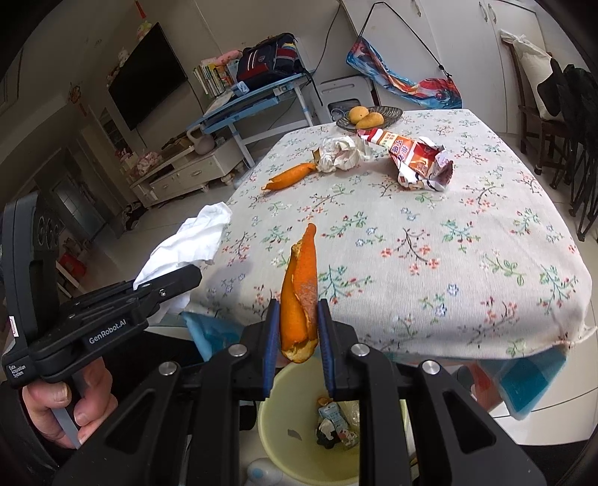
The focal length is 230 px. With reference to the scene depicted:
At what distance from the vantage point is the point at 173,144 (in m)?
1.665

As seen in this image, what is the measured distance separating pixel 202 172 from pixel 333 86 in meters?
1.188

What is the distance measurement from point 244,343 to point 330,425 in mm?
451

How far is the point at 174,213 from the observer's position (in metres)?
1.844

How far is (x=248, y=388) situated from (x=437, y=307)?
0.453ft

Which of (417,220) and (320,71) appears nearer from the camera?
(417,220)

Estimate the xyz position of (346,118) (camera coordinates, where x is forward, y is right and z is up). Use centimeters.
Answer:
(47.5, 11.3, 31.6)

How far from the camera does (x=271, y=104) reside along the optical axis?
1.004 m

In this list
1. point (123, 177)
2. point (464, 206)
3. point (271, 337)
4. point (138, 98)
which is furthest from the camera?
point (123, 177)

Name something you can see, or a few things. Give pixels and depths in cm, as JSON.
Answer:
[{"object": "bin", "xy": [277, 429], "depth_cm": 29.0}]

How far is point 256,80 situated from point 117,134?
2589mm

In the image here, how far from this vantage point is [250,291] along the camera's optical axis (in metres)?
0.219

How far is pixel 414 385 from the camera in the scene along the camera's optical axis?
6.0 cm

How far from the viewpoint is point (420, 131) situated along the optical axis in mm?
342

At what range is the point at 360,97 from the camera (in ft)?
3.397

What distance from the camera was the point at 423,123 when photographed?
361 mm

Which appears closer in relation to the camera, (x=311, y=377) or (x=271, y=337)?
(x=271, y=337)

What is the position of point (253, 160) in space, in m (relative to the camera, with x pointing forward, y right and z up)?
(1.669, -0.357, 0.699)
